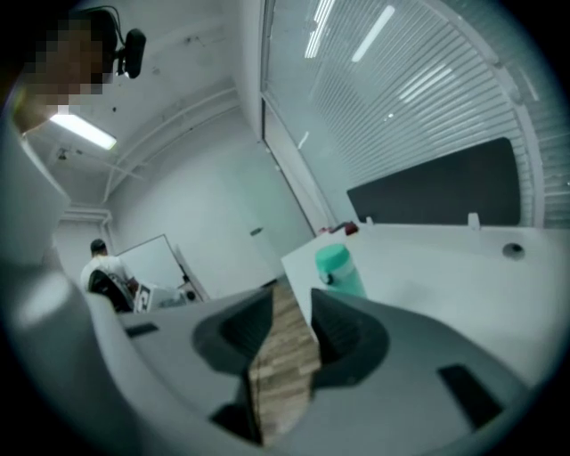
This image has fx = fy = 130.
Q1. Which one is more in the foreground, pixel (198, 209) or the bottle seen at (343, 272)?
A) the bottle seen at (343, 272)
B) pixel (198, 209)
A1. A

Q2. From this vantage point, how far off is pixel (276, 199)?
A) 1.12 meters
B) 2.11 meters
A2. B

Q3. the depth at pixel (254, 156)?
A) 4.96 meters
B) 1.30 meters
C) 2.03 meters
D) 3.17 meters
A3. C

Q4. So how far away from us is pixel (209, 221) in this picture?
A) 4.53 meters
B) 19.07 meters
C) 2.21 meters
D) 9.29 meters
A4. C

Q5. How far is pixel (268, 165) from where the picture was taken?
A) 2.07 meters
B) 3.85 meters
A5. A

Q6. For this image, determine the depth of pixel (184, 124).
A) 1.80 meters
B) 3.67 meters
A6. A

